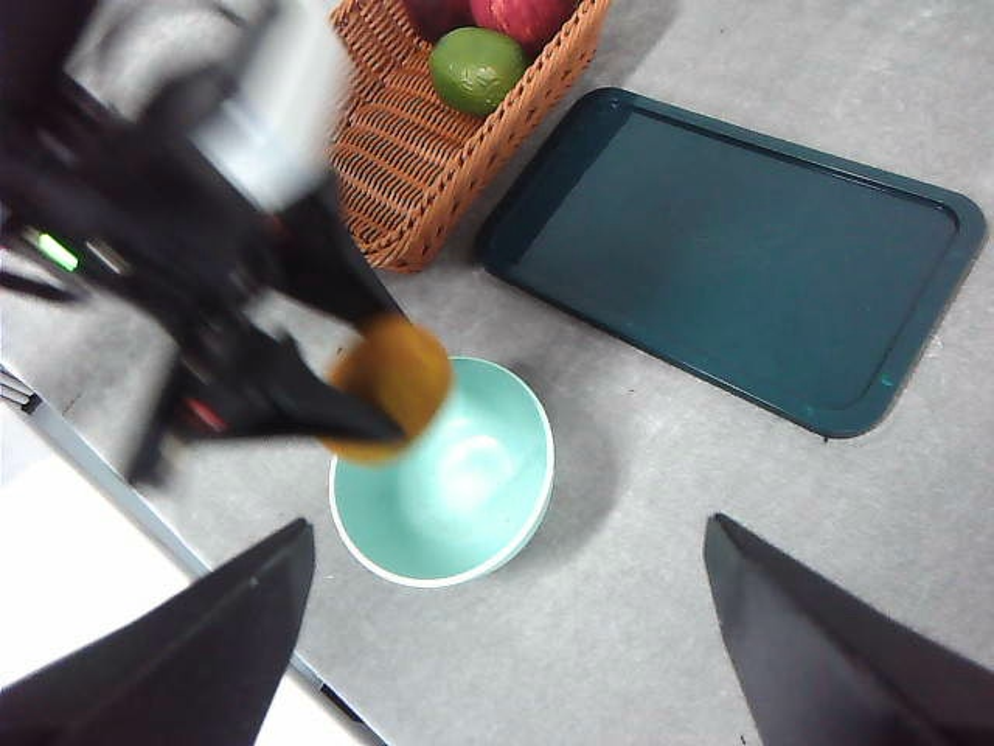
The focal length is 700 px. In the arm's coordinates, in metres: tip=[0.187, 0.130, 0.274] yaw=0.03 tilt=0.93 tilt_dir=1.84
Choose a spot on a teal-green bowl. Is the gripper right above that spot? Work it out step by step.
Teal-green bowl: pixel (437, 516)
Going straight down, the gripper lands at: (664, 688)
Gap right in the image ≈ -0.118 m
Gap up in the image ≈ 0.091 m
Image right, in the arm's axes = (cos(yaw), sin(yaw)) = (cos(0.03), sin(0.03)) = (1.000, 0.030)
Image up, in the arm's axes = (-sin(yaw), cos(yaw)) = (-0.030, 1.000)
Move = gap right * image right + gap up * image up = -0.118 * (1.000, 0.030) + 0.091 * (-0.030, 1.000) = (-0.121, 0.087) m
New position = tip + move = (0.187, 0.130) + (-0.121, 0.087) = (0.066, 0.217) m
Distance to move = sqrt((-0.121)^2 + 0.087^2) = 0.149 m
Lined up (within 0.02 m)? 0.149 >= 0.02, so no
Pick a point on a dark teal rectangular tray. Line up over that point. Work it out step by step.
Dark teal rectangular tray: pixel (792, 272)
Going straight down, the gripper lands at: (664, 688)
Gap right in the image ≈ 0.095 m
Gap up in the image ≈ 0.214 m
Image right, in the arm's axes = (cos(yaw), sin(yaw)) = (cos(0.03), sin(0.03)) = (1.000, 0.030)
Image up, in the arm's axes = (-sin(yaw), cos(yaw)) = (-0.030, 1.000)
Move = gap right * image right + gap up * image up = 0.095 * (1.000, 0.030) + 0.214 * (-0.030, 1.000) = (0.089, 0.217) m
New position = tip + move = (0.187, 0.130) + (0.089, 0.217) = (0.276, 0.347) m
Distance to move = sqrt(0.089^2 + 0.217^2) = 0.235 m
Already lined up (within 0.02 m)? 0.235 >= 0.02, so no
